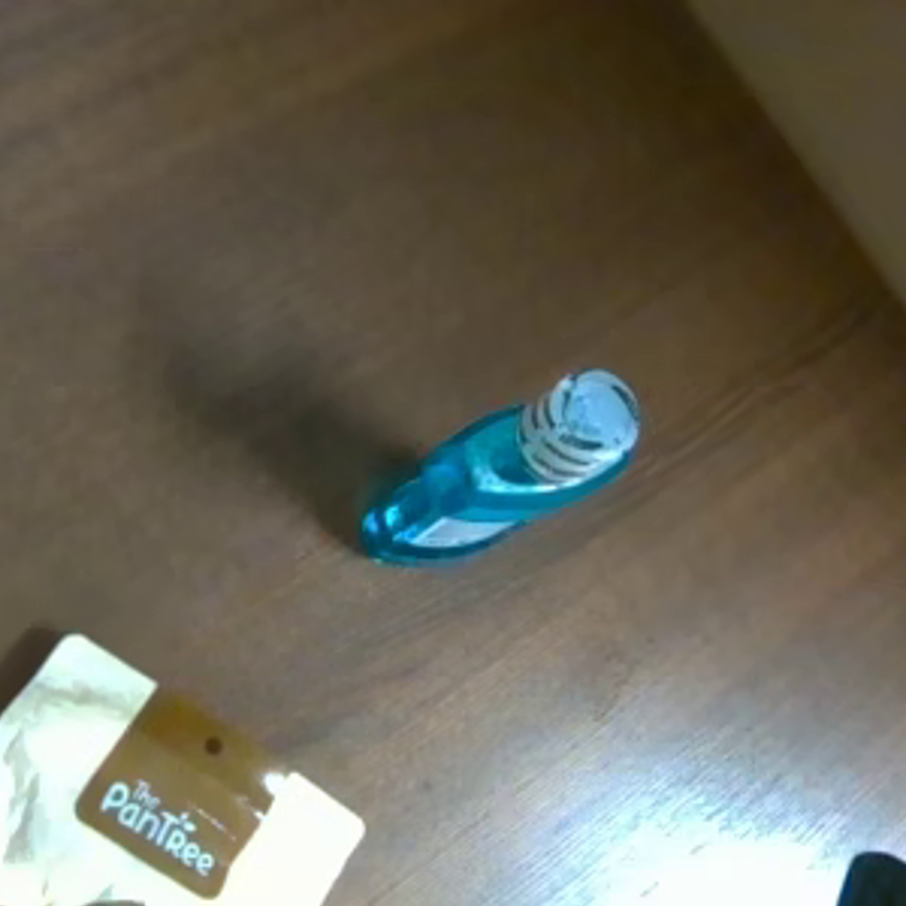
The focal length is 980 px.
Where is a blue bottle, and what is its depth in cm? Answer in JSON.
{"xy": [533, 457], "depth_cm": 33.3}
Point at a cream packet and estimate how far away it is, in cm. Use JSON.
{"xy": [137, 850], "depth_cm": 38.7}
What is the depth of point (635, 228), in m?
0.548
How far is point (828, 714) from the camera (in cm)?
51.2
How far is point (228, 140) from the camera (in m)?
0.501
